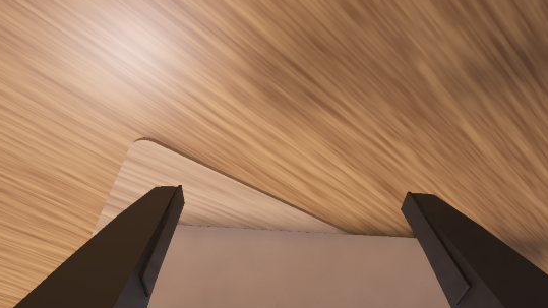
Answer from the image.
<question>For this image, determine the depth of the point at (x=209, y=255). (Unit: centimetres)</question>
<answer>About 15.4 centimetres.</answer>
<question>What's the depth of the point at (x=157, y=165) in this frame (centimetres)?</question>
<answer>About 14.4 centimetres.</answer>
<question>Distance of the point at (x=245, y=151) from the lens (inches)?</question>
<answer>About 5.7 inches.</answer>
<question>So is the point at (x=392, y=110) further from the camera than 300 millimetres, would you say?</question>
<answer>No.</answer>
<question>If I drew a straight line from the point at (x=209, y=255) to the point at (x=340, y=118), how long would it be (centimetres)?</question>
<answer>About 10.3 centimetres.</answer>
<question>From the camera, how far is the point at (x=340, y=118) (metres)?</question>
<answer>About 0.135 metres.</answer>
